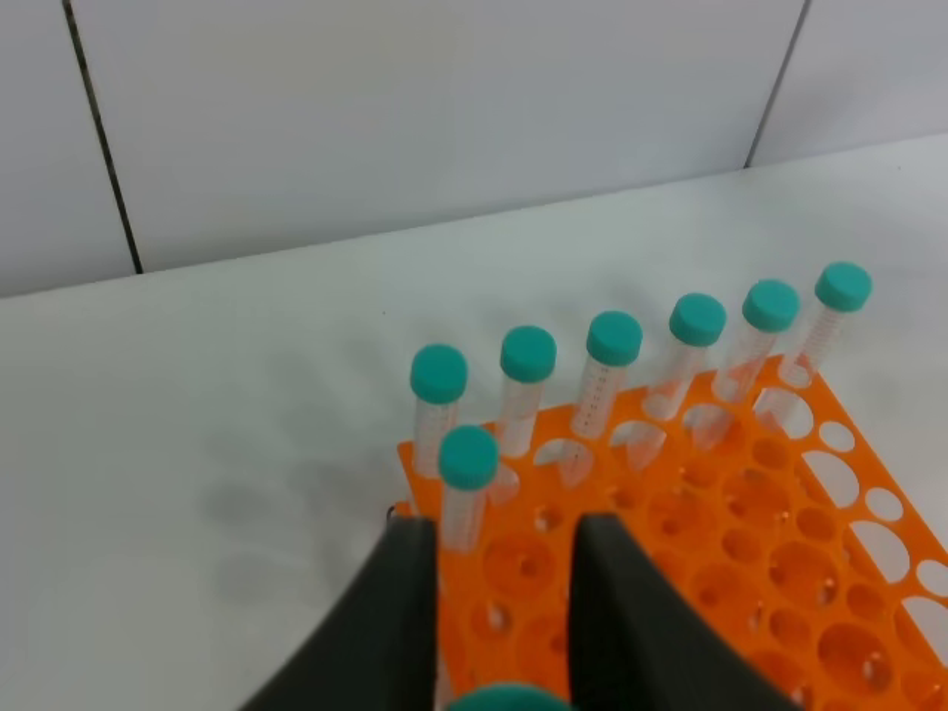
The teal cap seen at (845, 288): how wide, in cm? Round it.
2

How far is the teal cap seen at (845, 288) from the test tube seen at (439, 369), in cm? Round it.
18

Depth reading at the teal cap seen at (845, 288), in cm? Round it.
38

